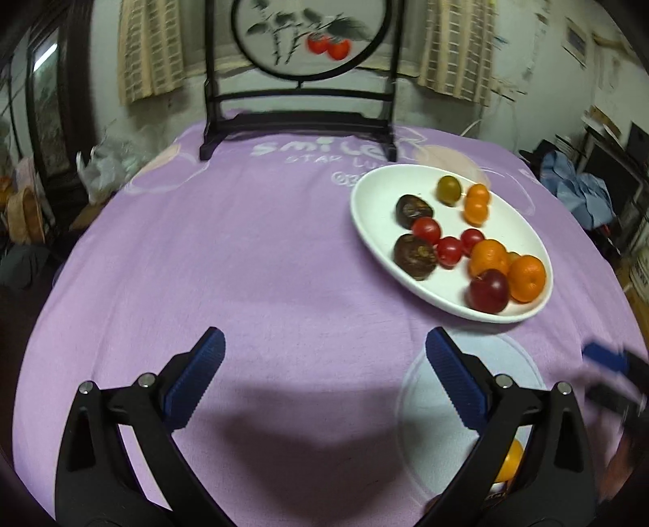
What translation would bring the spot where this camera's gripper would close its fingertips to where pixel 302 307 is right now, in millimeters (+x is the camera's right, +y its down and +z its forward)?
(-17, 5, 65)

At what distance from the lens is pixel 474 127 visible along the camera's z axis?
0.936 meters

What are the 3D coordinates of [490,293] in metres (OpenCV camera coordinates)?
(0.133, 0.029, 0.167)

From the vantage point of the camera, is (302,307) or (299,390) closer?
(299,390)

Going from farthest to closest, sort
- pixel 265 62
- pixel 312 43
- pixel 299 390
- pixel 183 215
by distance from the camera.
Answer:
pixel 265 62 → pixel 312 43 → pixel 183 215 → pixel 299 390

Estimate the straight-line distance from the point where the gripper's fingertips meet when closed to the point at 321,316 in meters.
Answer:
0.062

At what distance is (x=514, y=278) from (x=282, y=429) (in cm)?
23.1

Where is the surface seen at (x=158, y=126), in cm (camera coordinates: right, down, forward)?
(-81.4, -64.1, 89.6)

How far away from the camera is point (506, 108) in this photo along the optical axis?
2.756ft

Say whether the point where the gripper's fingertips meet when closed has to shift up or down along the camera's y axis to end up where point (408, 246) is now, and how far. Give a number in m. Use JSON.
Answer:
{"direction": "up", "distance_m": 0.044}

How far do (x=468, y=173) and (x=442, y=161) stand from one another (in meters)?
0.055

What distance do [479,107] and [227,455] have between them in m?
1.394

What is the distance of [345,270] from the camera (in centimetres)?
22.5

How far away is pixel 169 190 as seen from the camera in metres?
0.299

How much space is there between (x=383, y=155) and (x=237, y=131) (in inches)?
11.22

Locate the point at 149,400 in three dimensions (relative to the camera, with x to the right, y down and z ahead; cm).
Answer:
(-5.3, 4.4, 5.2)

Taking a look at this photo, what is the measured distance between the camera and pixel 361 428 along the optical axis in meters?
0.133

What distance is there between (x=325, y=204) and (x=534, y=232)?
0.285 meters

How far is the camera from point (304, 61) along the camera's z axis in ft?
1.109

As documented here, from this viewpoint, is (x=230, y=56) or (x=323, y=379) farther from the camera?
(x=230, y=56)

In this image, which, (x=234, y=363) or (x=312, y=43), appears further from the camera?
(x=312, y=43)

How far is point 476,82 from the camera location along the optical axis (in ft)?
2.214

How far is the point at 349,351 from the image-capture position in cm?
17.3

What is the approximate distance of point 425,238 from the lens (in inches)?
8.97

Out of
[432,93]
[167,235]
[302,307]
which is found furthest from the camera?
[432,93]

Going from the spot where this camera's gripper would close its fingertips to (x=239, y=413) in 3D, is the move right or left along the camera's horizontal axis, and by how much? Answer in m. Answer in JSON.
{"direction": "left", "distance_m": 0.056}

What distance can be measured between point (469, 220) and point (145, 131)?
1.383 meters
